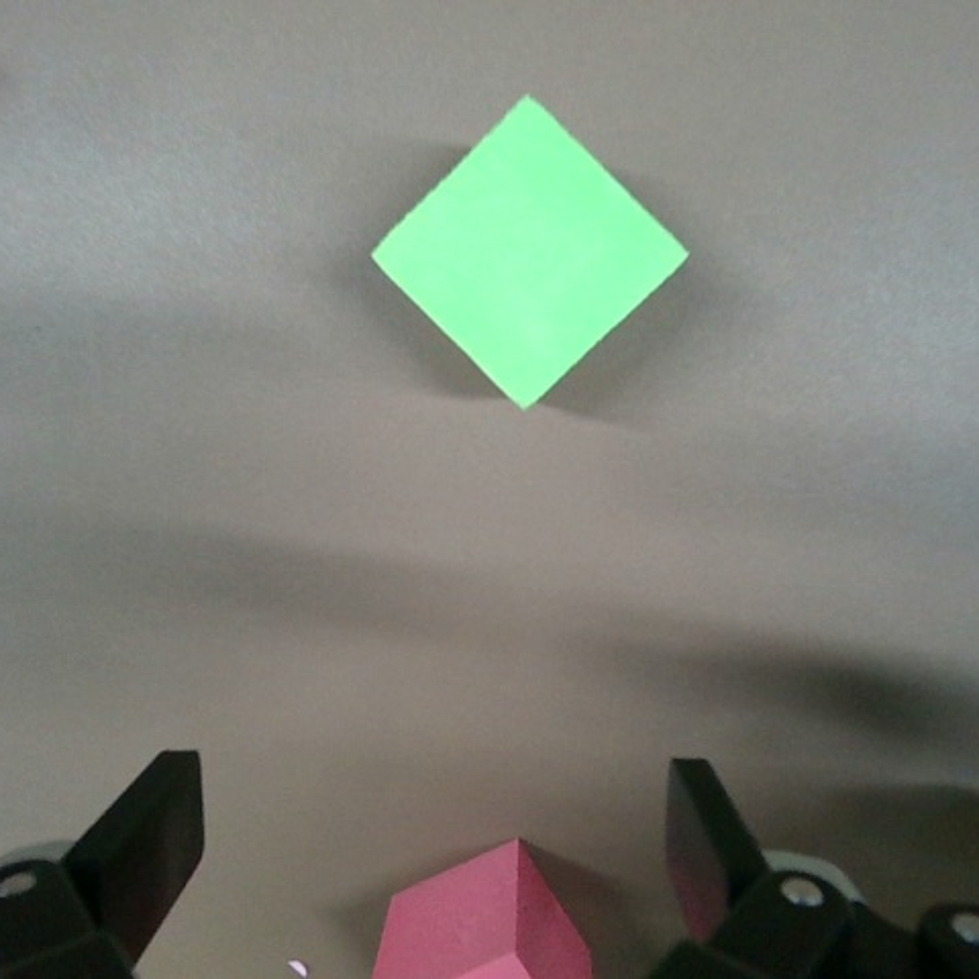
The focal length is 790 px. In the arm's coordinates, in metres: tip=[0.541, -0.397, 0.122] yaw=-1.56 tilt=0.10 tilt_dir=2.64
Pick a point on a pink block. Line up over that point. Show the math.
Pink block: at (486, 918)
Where the gripper would land: (474, 605)
Offset right in the picture ≈ 0.004 m
Offset up in the picture ≈ -0.103 m
Picture right, in the arm's axes = (cos(yaw), sin(yaw)) = (cos(-1.56), sin(-1.56)) = (0.011, -1.000)
Picture up, in the arm's axes = (-sin(yaw), cos(yaw)) = (1.000, 0.011)
Move = offset right × picture right + offset up × picture up = 0.004 × (0.011, -1.000) + (-0.103) × (1.000, 0.011) = (-0.103, -0.005) m
Goal = tip + move = (0.541, -0.397) + (-0.103, -0.005) = (0.438, -0.402) m
Distance to move = √((-0.103)² + (-0.005)²) = 0.103 m
Lined up before the move (within 0.02 m)? 0.103 ≥ 0.02, so no
